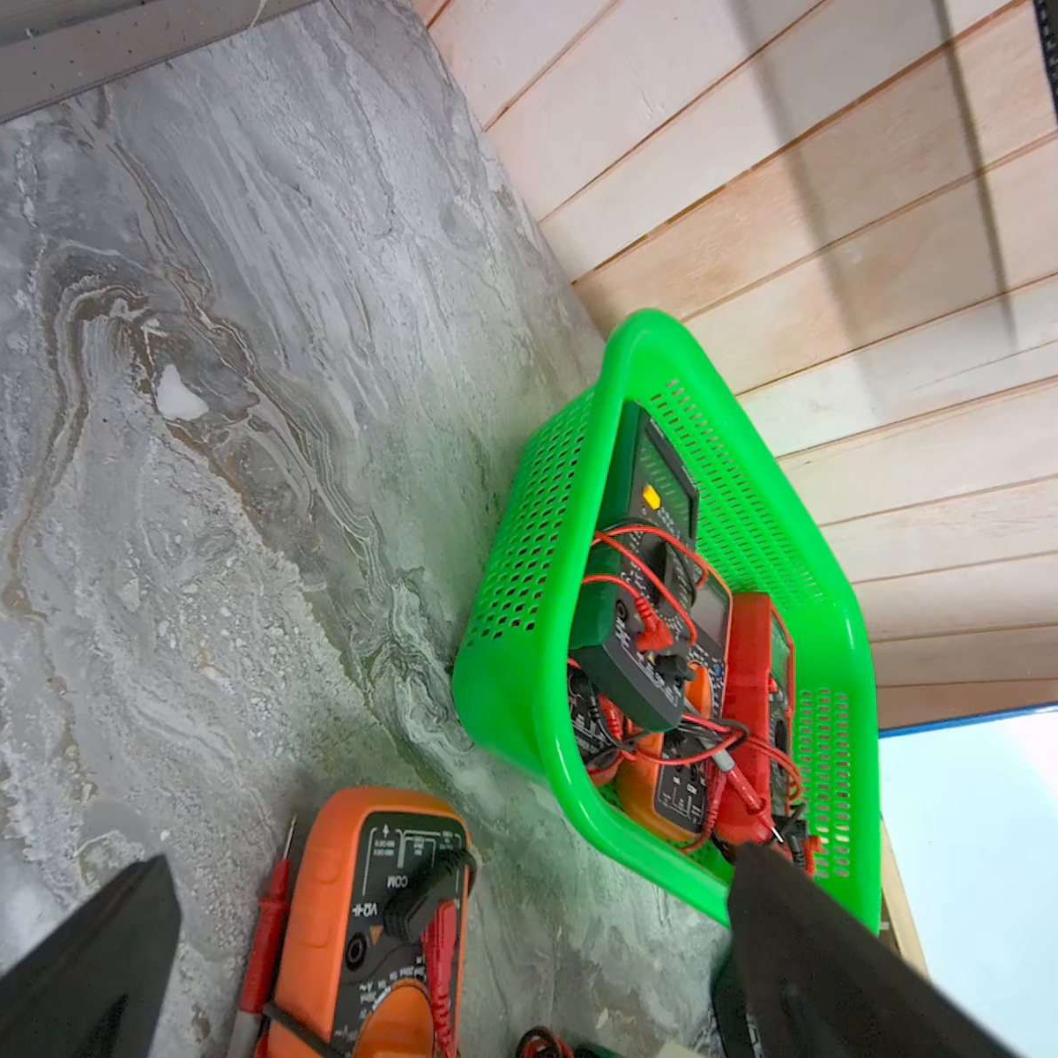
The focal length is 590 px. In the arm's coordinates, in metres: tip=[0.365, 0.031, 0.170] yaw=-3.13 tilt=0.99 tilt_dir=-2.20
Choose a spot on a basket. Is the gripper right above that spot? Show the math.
Basket: at (528, 548)
Spot straight below the gripper: (151, 790)
Gap right in the picture ≈ 0.136 m
Gap up in the picture ≈ 0.093 m
Picture right, in the arm's axes = (cos(yaw), sin(yaw)) = (cos(-3.13), sin(-3.13)) = (-1.000, -0.012)
Picture up, in the arm's axes = (-sin(yaw), cos(yaw)) = (0.012, -1.000)
Move = gap right × picture right + gap up × picture up = 0.136 × (-1.000, -0.012) + 0.093 × (0.012, -1.000) = (-0.135, -0.095) m
Goal = tip + move = (0.365, 0.031) + (-0.135, -0.095) = (0.230, -0.064) m
Length of the move = √((-0.135)² + (-0.095)²) = 0.165 m
Lined up (within 0.02 m)? 0.165 ≥ 0.02, so no
